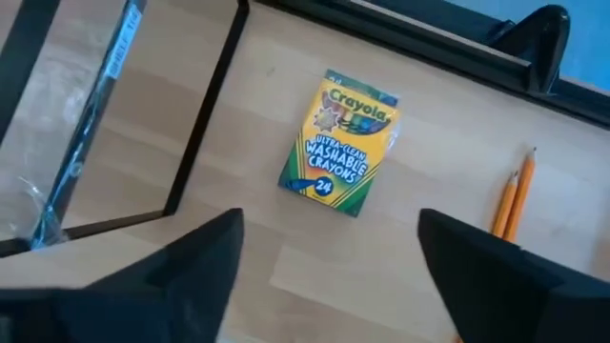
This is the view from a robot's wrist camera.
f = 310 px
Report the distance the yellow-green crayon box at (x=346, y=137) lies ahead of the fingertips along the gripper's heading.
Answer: 16 cm.
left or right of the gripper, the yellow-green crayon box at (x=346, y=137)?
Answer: Right.
